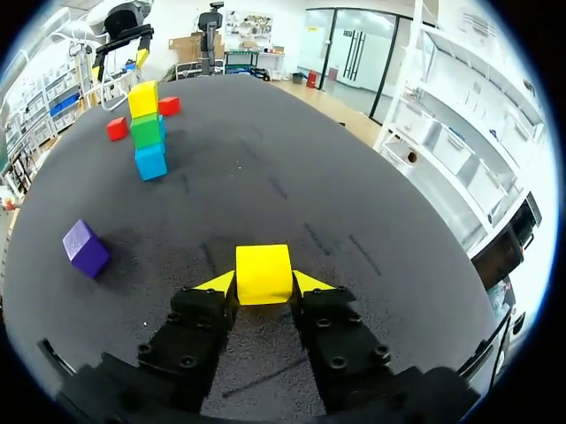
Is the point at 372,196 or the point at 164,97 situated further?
the point at 164,97

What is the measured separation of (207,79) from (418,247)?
68.3 cm

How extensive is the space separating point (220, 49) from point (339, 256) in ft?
12.321

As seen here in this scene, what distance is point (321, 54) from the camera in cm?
307.6

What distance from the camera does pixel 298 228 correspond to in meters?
0.149

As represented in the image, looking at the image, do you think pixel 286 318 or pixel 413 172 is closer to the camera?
pixel 286 318

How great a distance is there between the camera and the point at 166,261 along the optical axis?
0.114 m

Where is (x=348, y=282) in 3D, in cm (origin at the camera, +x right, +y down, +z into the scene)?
(5.7, 5.6, 12.0)

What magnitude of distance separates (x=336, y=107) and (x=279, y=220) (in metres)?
3.262

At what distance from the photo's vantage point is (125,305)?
3.36 inches

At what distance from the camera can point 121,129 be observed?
0.703ft

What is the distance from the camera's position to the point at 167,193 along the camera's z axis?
15.8cm

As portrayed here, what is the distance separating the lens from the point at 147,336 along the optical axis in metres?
0.076

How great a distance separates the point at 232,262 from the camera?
122 millimetres

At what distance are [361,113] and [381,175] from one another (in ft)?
11.084

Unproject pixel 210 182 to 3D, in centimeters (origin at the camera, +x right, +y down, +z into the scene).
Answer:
(-5.8, -2.2, 17.3)

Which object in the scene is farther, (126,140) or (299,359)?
(126,140)
